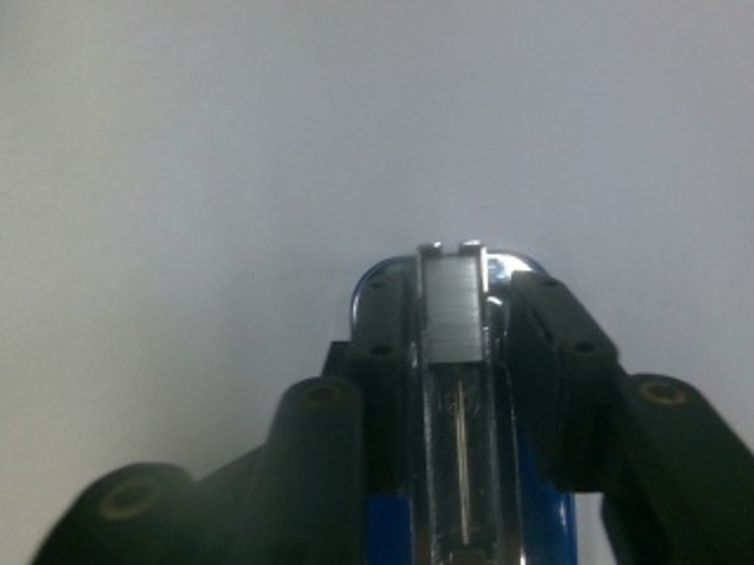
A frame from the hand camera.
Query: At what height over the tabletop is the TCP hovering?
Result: about 33 mm
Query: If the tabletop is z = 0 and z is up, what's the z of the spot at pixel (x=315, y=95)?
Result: about 0 mm
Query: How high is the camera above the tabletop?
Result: about 144 mm
